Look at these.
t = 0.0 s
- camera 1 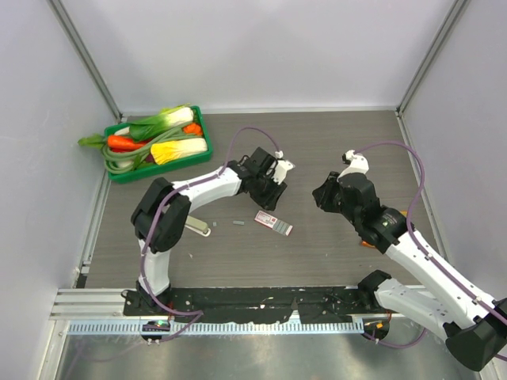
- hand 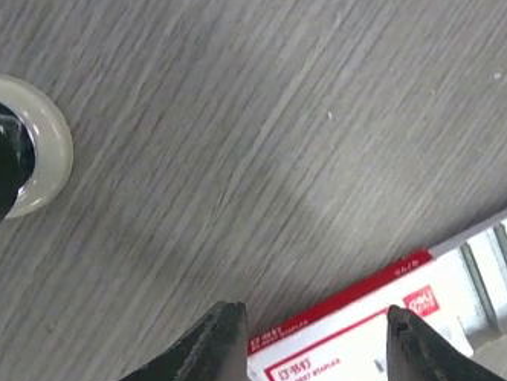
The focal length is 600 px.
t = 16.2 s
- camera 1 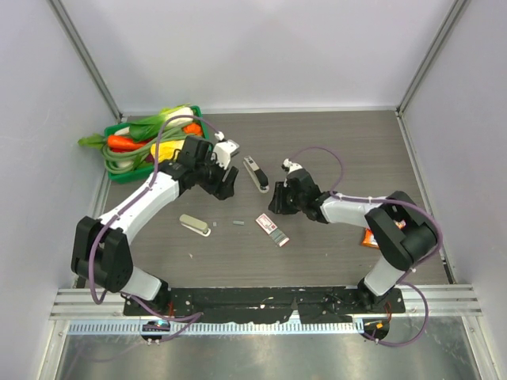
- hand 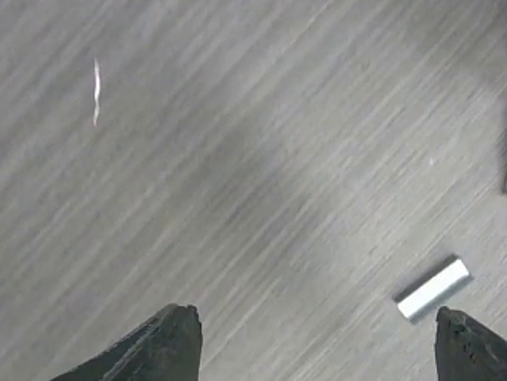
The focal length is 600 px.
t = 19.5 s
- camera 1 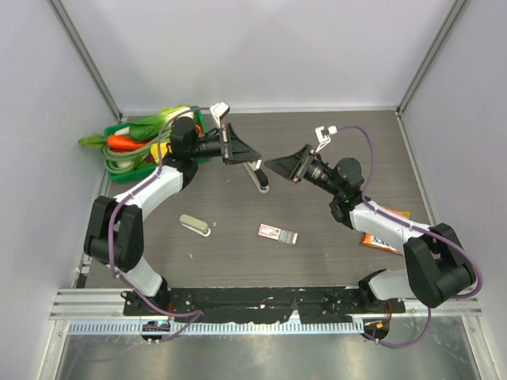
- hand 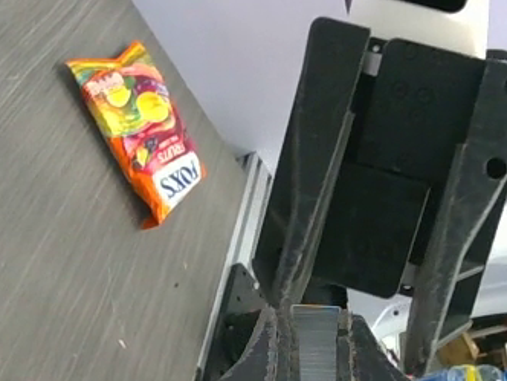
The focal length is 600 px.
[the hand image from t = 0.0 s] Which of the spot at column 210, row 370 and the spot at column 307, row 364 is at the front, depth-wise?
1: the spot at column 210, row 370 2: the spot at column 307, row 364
1
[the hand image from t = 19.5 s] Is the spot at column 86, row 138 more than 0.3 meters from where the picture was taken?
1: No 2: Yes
2
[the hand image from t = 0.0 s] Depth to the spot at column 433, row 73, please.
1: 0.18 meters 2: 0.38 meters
1
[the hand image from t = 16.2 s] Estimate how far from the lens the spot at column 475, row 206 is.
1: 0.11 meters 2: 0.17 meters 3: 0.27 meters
3
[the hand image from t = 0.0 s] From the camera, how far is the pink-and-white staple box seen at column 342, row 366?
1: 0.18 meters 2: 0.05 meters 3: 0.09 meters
1
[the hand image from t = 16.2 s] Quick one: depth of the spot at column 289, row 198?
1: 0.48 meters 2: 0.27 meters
2
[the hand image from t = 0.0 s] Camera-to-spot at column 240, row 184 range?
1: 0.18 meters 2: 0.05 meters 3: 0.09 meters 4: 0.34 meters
1
